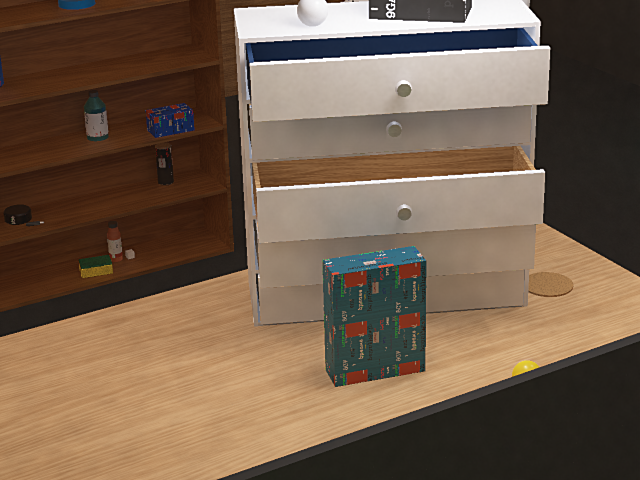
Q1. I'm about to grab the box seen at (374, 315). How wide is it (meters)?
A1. 0.17 m

